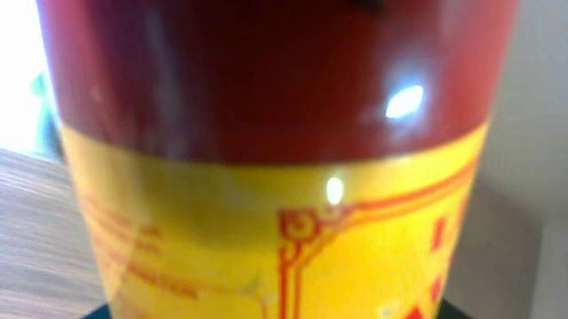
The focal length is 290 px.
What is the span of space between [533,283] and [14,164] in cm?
71.1

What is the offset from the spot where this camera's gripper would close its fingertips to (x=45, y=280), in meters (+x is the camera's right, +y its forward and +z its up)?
(-0.142, 0.077, -0.039)

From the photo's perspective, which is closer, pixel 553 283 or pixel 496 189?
pixel 496 189

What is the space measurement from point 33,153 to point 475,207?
0.487 metres

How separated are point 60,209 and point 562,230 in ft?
2.337

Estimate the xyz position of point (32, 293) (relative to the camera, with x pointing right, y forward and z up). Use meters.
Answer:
(-0.147, 0.169, -0.080)

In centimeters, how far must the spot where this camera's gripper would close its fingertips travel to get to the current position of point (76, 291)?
16.1

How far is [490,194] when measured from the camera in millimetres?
424

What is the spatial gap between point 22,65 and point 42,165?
5.9 centimetres

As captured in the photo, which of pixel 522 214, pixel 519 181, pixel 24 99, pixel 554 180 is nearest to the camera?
pixel 24 99

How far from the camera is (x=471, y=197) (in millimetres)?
400

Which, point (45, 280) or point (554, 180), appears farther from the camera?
point (554, 180)

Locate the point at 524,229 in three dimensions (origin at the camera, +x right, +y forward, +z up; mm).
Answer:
(408, 479, -119)

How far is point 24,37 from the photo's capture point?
0.166m

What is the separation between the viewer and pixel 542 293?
19.16 inches

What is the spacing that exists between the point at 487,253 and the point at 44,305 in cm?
51.5

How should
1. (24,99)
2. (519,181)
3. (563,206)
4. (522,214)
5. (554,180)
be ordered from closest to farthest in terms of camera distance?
(24,99)
(554,180)
(519,181)
(563,206)
(522,214)

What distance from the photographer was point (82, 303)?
0.592 ft

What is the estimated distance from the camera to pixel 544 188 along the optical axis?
38.0cm

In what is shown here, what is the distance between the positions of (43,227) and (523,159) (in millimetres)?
444

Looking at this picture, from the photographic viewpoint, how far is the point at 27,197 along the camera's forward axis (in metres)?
0.168

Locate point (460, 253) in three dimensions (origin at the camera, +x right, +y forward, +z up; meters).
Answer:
(0.242, 0.386, -0.129)

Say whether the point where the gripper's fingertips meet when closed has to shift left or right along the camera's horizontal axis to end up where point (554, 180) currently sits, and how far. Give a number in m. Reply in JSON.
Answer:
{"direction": "right", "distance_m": 0.332}

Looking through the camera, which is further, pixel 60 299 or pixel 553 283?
pixel 553 283

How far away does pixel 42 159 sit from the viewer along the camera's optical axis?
6.76 inches

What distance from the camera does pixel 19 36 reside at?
16.5 cm

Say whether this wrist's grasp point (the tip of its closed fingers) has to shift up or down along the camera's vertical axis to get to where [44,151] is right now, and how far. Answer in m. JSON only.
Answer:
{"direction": "up", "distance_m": 0.039}
